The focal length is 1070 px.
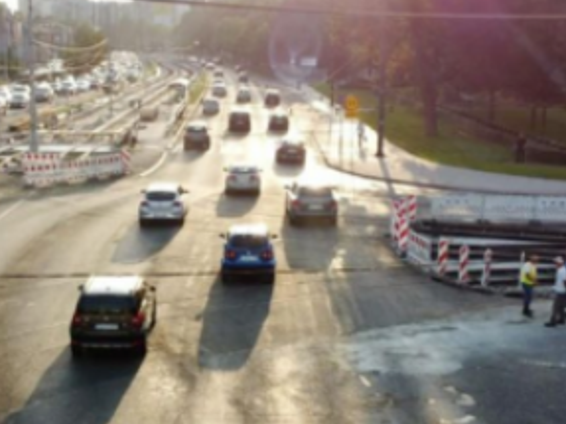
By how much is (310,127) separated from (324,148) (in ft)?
49.2

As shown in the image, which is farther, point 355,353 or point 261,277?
point 261,277

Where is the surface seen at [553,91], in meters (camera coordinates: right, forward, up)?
(17.02, 69.49, 7.53)

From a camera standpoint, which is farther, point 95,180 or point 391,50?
point 391,50

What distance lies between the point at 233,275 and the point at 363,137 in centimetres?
4245

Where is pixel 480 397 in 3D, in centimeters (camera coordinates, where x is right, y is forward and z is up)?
(368, 2004, -346)

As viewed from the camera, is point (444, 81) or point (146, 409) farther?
point (444, 81)

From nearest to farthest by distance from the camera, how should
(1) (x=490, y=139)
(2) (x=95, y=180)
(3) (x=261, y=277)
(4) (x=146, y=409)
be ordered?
(4) (x=146, y=409) → (3) (x=261, y=277) → (2) (x=95, y=180) → (1) (x=490, y=139)

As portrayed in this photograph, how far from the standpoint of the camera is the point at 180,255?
107 ft

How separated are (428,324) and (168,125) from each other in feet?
182

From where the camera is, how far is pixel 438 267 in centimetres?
3137

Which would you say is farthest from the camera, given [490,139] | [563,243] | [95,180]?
[490,139]

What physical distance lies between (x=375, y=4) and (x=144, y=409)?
56.1 metres

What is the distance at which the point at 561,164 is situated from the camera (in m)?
60.3

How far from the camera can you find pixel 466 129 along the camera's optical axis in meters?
79.4

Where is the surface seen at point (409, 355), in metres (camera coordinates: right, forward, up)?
(2.68, 22.79, -3.06)

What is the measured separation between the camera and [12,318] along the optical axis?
991 inches

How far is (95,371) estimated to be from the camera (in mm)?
21172

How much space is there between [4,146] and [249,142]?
1499 cm

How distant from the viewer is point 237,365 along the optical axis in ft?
71.5

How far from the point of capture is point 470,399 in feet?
65.3

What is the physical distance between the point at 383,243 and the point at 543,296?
25.4ft

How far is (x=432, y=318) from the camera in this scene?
2626cm
